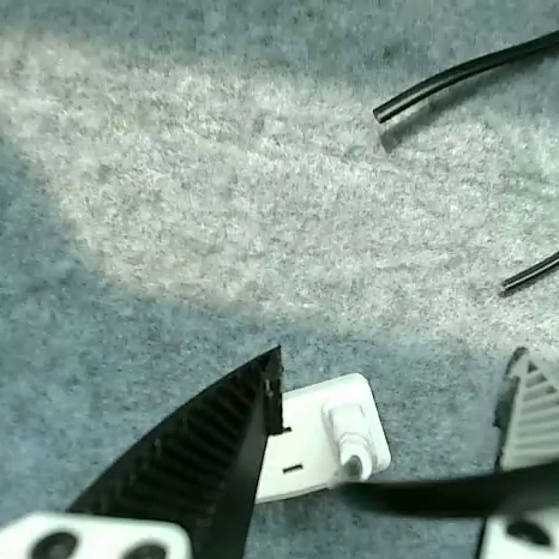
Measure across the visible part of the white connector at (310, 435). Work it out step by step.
True span ~ 3.4 cm
Opposite edges: (297, 389), (326, 488)
Span in pixels = sqrt((326 - 297)**2 + (488 - 389)**2) = 103 px
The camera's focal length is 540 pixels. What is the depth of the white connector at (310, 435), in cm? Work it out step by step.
Depth = focal length * true span / span in pixels = 540 * 3.4 / 103 = 17.8 cm
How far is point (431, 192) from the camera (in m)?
0.175
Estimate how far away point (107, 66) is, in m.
0.169
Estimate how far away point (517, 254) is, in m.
0.179
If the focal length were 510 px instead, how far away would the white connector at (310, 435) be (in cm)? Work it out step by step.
Depth = focal length * true span / span in pixels = 510 * 3.4 / 103 = 16.8 cm
